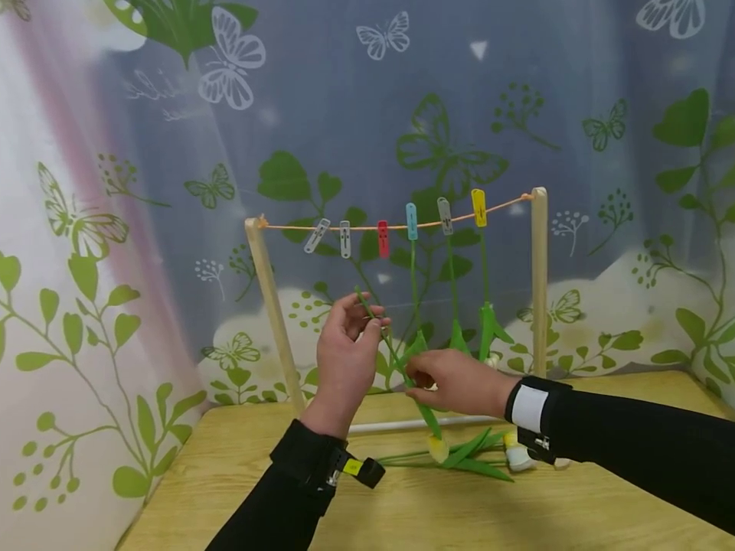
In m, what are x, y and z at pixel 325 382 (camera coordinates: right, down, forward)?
(-0.046, 0.134, 0.438)

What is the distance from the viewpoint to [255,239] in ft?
1.740

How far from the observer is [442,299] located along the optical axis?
0.694m

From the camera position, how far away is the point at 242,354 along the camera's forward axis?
767 mm

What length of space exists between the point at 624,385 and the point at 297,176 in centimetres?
75.7

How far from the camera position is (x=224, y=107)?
0.568 meters

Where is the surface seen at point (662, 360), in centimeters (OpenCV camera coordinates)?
(58.7, 18.9, 73.1)

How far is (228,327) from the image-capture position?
2.449 ft

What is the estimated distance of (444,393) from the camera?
18.41 inches

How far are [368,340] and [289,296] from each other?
27.2 centimetres

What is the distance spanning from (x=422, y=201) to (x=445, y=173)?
0.057 meters

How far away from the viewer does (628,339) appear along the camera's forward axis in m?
0.701

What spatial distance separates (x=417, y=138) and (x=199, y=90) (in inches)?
12.54

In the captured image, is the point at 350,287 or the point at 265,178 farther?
the point at 350,287

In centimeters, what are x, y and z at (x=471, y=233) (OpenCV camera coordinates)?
(17.1, -7.8, 62.5)

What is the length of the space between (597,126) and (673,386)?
57.1 cm

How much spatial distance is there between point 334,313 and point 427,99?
1.133 feet

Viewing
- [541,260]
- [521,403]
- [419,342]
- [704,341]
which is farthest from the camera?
[704,341]

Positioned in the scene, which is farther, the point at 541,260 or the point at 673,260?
the point at 673,260

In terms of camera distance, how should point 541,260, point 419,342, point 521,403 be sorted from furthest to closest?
1. point 419,342
2. point 541,260
3. point 521,403

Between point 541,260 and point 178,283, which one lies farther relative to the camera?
point 178,283

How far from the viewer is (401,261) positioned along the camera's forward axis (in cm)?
65.9

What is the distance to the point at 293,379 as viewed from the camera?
64.1 centimetres
